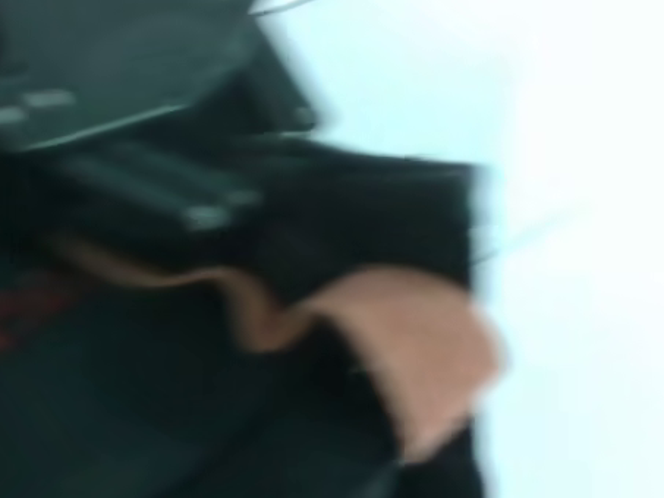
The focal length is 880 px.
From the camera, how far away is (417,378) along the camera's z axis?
127mm

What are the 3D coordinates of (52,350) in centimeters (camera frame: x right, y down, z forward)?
(-4.2, 1.5, 13.2)

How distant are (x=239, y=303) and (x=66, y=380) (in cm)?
3.1

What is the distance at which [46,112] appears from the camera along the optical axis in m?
0.136

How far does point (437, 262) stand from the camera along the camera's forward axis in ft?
0.463

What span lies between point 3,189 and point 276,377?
53 mm

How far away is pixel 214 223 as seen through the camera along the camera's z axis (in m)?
0.145

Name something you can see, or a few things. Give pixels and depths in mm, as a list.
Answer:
- strap (399, 339): 129 mm

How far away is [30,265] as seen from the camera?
144 millimetres

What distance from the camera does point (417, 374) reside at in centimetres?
12.7

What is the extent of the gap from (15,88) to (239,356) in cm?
5.4

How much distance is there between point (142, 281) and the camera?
14.6 centimetres

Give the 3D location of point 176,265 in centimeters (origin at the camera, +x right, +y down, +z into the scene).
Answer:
(-2.6, 0.3, 14.8)

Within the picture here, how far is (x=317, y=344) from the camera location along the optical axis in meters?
0.136

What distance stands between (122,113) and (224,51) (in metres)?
0.028
